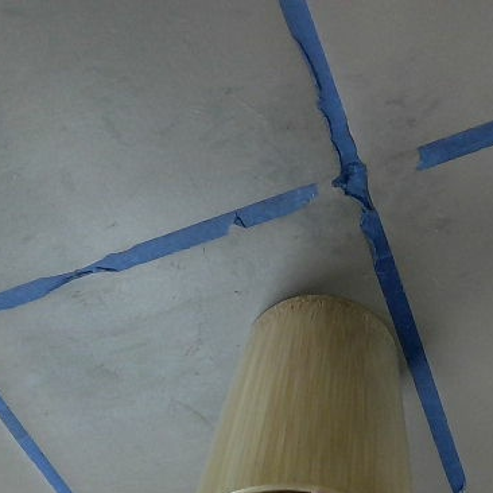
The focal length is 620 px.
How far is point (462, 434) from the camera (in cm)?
34.4
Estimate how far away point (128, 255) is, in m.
0.307
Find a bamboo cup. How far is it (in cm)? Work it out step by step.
Pixel: (311, 416)
Endpoints: (210, 454), (408, 475)
Size in pixels = sqrt((408 - 210)**2 + (475 - 454)**2) = 199 px
Physical size ~ 7.5 cm
Depth = focal length * physical size / size in pixels = 620 * 7.5 / 199 = 23.4 cm
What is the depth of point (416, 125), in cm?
26.3
